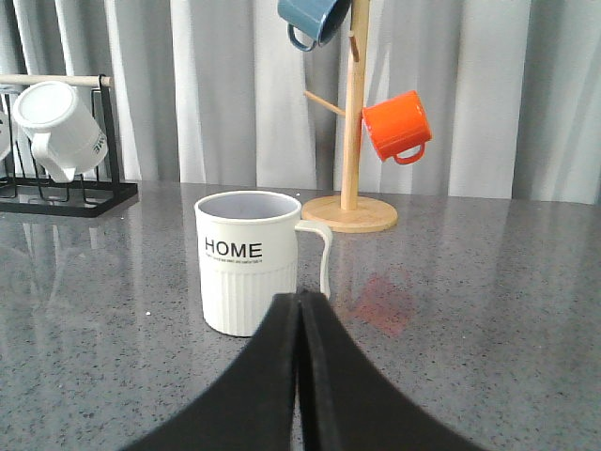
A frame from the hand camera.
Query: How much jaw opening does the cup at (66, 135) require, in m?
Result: roughly 0.081m
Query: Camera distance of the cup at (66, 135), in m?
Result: roughly 0.577m
